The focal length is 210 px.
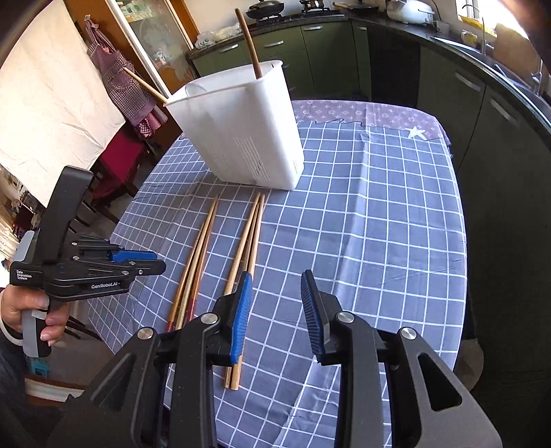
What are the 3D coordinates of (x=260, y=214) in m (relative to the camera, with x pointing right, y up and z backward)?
(-0.017, 0.017, -0.271)

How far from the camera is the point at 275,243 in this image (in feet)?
0.811

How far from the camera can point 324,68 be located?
1.324 meters

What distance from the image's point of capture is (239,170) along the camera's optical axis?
27.9cm

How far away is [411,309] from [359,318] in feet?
0.472

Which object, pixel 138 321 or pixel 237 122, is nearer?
pixel 237 122

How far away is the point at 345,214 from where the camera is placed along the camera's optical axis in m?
0.237

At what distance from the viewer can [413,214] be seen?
0.213m

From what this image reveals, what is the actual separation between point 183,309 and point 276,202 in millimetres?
182

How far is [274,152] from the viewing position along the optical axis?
219 millimetres

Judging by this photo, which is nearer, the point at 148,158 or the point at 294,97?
the point at 148,158

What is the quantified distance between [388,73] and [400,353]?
142.2 centimetres

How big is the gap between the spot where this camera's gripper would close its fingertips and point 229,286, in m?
0.116

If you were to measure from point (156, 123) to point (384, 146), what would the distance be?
4.610 ft

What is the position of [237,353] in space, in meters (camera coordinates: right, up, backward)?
(-0.014, -0.047, -0.069)

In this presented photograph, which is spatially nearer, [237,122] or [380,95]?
[237,122]

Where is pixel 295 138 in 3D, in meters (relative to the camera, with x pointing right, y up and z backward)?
(0.026, 0.106, -0.236)

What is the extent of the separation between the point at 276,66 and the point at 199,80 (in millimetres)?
125

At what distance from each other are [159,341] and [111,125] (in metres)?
1.351

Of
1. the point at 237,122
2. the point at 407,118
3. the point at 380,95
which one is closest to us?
the point at 237,122

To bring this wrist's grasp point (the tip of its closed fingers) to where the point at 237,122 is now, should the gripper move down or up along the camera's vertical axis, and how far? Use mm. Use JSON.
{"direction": "up", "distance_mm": 142}

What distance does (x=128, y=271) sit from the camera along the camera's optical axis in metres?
0.175

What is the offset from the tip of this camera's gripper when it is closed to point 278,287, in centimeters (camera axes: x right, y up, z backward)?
(0.4, -2.8, -9.1)

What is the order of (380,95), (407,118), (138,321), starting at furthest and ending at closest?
(380,95) → (407,118) → (138,321)

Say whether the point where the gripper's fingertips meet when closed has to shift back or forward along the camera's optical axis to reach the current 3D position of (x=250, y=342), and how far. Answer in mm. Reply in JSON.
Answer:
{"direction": "forward", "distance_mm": 68}

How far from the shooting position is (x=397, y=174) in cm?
24.5

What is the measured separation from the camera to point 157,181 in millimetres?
399
